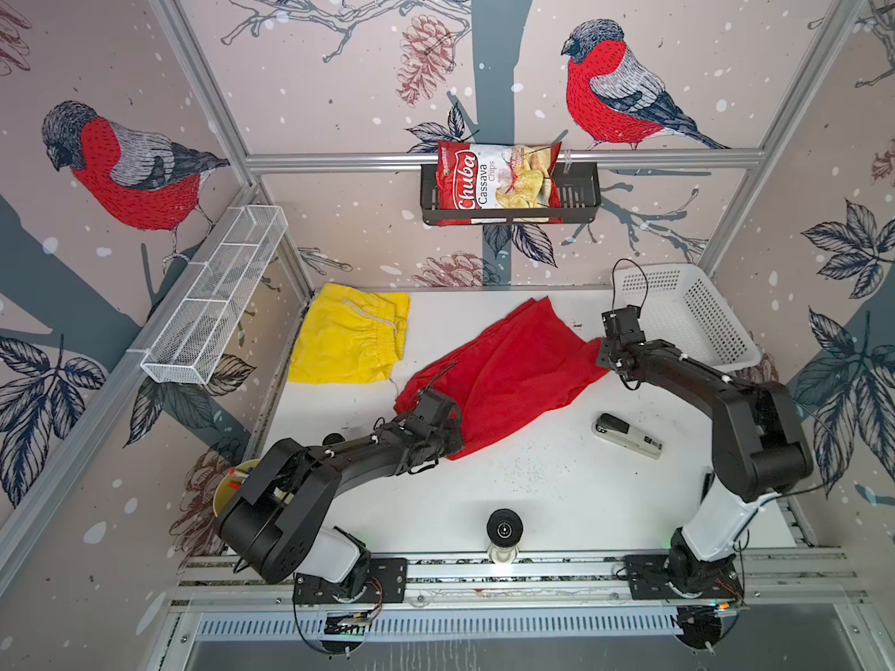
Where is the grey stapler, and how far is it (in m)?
(607, 426), 0.902 m
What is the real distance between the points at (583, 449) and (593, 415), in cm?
9.0
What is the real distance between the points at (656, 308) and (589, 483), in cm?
58.6
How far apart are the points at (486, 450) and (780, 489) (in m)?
0.539
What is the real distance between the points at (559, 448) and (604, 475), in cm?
10.9
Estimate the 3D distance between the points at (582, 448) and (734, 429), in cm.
46.1
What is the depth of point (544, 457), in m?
0.901
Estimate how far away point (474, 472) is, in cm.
88.4
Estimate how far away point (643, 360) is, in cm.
69.1
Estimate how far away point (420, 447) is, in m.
0.679
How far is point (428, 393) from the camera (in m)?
0.733
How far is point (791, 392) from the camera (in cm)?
89.4
